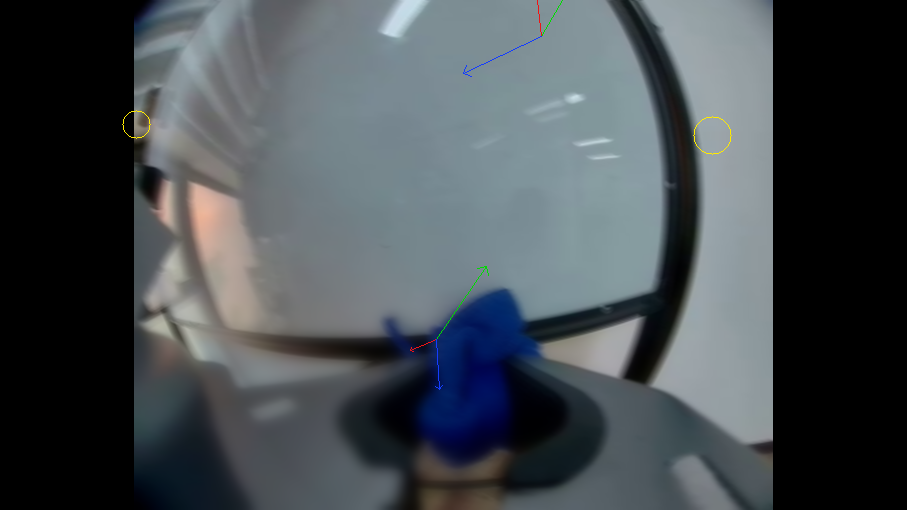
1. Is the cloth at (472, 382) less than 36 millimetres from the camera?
no
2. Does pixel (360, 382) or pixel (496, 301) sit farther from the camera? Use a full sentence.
Depth comparison of pixel (360, 382) and pixel (496, 301): the farther is pixel (496, 301).
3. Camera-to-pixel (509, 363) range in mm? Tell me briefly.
The camera is separated from pixel (509, 363) by 84 millimetres.
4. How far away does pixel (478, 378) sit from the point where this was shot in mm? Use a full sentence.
From the look of it, pixel (478, 378) is 82 millimetres from the camera.
